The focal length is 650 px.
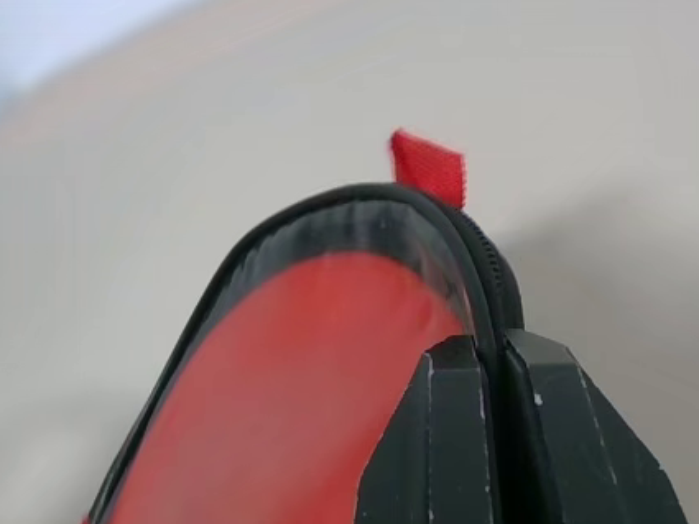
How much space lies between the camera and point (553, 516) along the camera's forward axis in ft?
0.197

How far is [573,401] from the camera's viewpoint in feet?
0.232

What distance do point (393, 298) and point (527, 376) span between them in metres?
0.058

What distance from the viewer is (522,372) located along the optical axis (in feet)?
0.254

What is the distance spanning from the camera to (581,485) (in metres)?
0.062

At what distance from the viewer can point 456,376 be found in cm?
7.8

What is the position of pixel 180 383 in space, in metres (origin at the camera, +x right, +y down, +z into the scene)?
(-0.048, 0.035, 0.187)

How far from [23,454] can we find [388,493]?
1.038 ft

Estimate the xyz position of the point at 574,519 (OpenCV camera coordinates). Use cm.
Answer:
(2.1, 2.4, 5.9)

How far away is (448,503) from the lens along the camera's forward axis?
2.42 inches

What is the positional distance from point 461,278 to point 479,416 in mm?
37

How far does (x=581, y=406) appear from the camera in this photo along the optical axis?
70 mm

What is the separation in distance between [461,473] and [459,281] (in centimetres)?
4.6

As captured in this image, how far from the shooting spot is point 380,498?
0.064 metres

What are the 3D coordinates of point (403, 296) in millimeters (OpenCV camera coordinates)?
(11, 7, 129)

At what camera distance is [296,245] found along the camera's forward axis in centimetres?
16.8

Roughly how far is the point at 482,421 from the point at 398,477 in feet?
0.038
